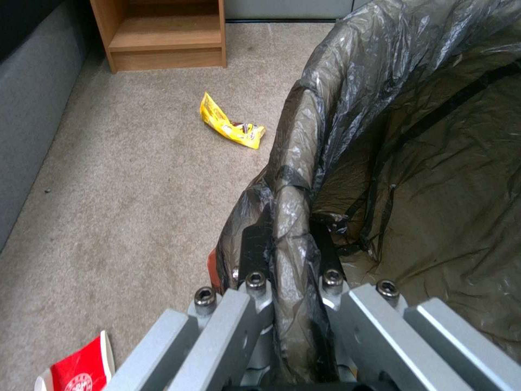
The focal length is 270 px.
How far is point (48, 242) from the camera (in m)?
0.501
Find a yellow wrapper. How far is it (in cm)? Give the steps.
Position in the image: (247, 134)
Endpoints: (200, 105), (259, 141)
Size in the image = √((259 − 200)² + (141 − 105)²) = 69 px
True size ≈ 17.4 cm
Depth = focal length × true size / size in the image = 270 × 17.4 / 69 = 68.1 cm
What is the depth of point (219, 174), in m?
0.607
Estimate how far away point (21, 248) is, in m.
0.491
